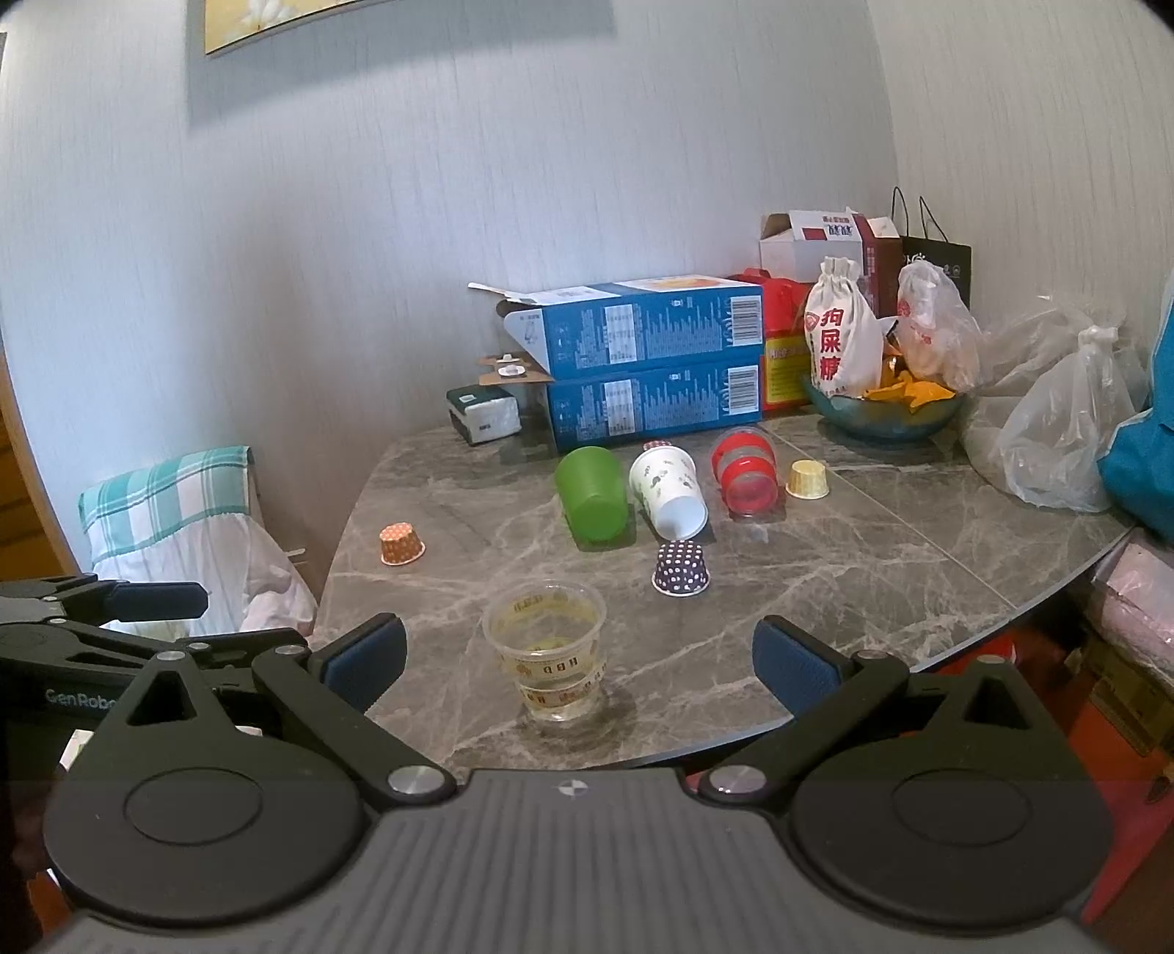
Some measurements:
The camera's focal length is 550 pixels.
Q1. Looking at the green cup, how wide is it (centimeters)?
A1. 6.4

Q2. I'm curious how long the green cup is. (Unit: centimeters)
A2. 10.0

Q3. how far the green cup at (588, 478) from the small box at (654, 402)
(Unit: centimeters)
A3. 26.0

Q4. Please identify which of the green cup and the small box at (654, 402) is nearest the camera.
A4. green cup

